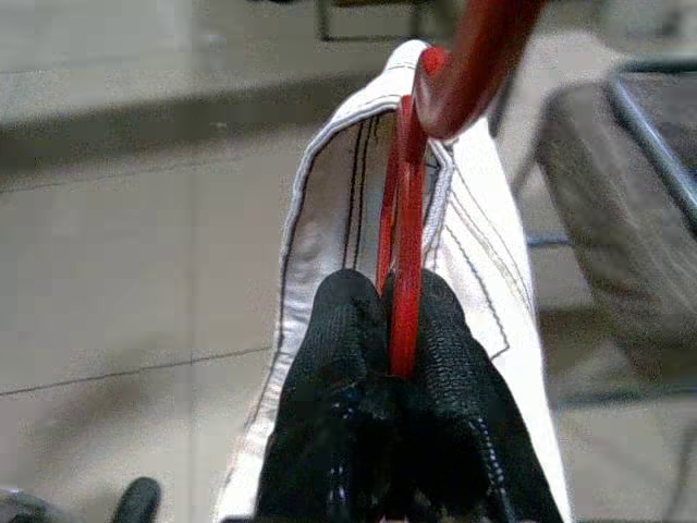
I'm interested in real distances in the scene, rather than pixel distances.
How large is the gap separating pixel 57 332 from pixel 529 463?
41.53 inches

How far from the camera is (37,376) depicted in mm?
857

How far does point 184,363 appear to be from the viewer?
865 mm

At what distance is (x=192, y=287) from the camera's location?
940mm

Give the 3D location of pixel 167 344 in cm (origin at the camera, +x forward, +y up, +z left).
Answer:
(88.2, -18.0, 36.5)

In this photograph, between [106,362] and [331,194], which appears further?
[106,362]

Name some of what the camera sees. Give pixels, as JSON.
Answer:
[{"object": "red hanger", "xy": [405, 217]}]

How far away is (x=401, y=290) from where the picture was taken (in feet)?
0.223

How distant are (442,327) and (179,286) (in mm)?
954

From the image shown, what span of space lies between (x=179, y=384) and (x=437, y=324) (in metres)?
0.883

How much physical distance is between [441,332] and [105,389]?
3.111 feet

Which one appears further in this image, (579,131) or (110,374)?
(110,374)

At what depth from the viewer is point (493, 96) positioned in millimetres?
62

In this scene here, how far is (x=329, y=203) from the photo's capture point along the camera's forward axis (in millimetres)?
143

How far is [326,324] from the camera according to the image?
7.0 cm

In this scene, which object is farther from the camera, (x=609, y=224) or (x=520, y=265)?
(x=609, y=224)

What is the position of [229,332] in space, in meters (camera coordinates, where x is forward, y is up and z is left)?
(0.892, -0.157, 0.241)

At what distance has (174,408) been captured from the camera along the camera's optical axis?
2.711 feet
